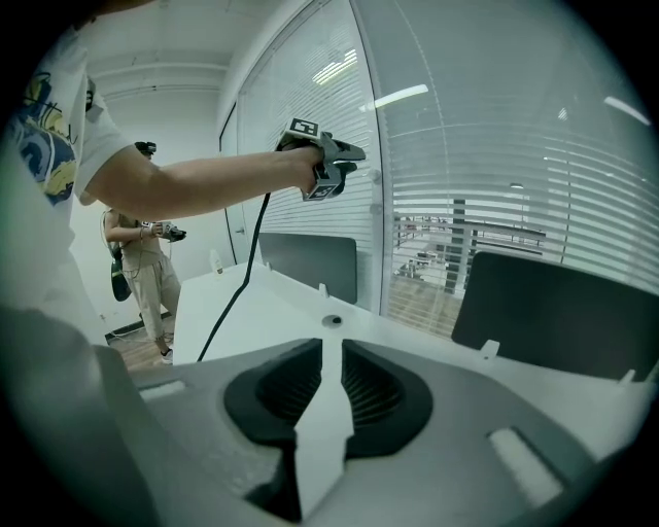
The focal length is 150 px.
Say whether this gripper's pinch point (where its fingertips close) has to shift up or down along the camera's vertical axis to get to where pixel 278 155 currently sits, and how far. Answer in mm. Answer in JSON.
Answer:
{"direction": "up", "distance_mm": 215}

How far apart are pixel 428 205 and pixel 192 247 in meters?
2.496

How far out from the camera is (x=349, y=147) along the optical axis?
0.282 m

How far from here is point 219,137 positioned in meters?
1.572

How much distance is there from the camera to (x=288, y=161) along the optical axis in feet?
0.695

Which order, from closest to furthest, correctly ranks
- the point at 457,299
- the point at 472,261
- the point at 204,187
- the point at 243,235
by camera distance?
the point at 204,187 → the point at 472,261 → the point at 457,299 → the point at 243,235

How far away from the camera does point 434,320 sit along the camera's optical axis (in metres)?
0.359

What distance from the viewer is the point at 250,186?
19.3 centimetres

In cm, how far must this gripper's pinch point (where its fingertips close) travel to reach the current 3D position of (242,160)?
23.8

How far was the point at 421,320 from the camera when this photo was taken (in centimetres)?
38.4

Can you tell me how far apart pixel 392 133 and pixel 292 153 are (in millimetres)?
295

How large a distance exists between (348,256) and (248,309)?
17.32 inches

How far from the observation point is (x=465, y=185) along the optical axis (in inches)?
9.75

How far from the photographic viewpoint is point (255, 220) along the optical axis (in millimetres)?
1052

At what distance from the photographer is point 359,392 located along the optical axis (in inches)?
3.15

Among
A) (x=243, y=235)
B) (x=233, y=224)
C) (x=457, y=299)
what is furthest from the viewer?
(x=233, y=224)

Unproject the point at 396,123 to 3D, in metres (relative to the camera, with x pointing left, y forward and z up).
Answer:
(-0.173, 0.304, 0.358)

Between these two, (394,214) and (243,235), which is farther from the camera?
(243,235)

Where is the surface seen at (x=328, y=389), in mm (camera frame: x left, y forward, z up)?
(2, 264, -262)

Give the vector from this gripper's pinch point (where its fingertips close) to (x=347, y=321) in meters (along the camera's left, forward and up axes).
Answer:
(-0.062, 0.362, -0.138)

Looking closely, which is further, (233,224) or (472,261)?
(233,224)

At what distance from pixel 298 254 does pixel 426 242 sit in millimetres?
522

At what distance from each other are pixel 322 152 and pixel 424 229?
28.3cm

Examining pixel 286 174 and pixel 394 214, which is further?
pixel 394 214

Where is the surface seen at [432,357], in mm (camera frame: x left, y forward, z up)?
(-241, 290, -226)

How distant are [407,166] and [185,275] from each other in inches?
101.20

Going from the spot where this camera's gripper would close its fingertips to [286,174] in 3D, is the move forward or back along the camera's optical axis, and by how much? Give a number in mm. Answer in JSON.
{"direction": "forward", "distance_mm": 107}
